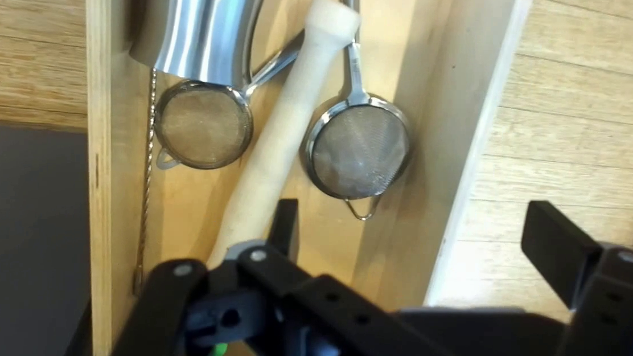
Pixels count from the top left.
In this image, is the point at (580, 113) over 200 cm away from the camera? no
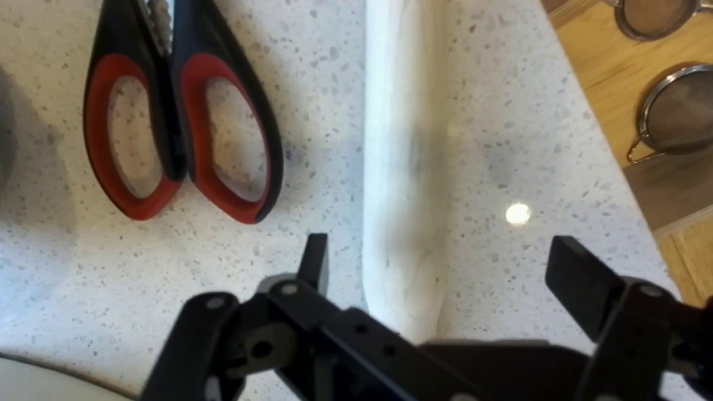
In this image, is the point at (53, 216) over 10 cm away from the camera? yes
